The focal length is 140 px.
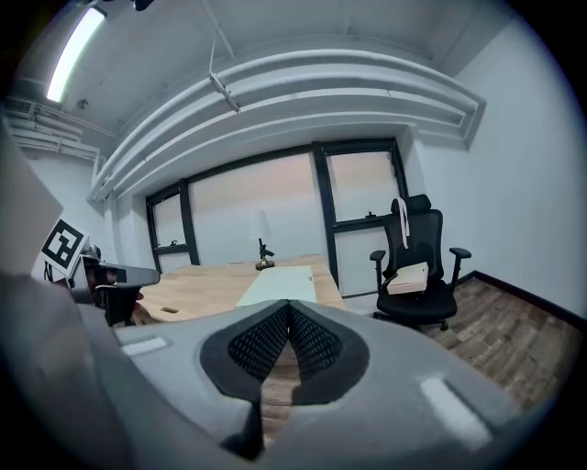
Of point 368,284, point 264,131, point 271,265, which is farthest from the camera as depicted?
point 368,284

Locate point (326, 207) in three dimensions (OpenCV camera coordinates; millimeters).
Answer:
(320, -253, 1245)

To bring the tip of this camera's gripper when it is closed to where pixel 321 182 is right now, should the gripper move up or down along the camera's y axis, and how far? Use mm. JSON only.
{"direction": "up", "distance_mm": 536}

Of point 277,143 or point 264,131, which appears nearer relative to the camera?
point 264,131

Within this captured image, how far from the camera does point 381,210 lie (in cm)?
124.0

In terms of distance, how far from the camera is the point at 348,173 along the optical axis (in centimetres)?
123.5

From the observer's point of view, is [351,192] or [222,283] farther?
[351,192]

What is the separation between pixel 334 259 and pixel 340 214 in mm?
438

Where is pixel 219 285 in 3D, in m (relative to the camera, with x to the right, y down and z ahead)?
(-0.387, 0.270, 0.670)

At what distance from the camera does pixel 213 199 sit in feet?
4.765

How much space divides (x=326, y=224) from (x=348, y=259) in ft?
1.396

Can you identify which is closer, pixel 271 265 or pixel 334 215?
pixel 271 265

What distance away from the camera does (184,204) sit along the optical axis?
146.3cm

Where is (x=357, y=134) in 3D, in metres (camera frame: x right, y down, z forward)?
(0.606, -0.931, 1.062)

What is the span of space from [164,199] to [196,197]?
68.6 centimetres

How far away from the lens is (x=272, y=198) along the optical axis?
1.366 m

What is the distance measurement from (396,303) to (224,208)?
1731 mm

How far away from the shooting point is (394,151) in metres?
1.101

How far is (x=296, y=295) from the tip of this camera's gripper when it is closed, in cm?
31.4

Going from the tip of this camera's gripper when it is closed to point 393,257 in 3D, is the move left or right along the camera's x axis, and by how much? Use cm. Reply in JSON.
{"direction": "right", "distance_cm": 84.7}

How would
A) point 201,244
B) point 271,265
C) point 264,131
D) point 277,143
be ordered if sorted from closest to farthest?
point 271,265 < point 264,131 < point 277,143 < point 201,244

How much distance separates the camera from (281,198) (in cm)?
135.6

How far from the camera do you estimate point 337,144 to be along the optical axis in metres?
1.160

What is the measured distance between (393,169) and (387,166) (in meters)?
0.068

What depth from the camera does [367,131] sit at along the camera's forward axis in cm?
101.1

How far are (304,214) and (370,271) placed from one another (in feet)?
2.946

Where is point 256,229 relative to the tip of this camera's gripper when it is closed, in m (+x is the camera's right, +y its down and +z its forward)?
(-0.202, -0.084, 0.687)
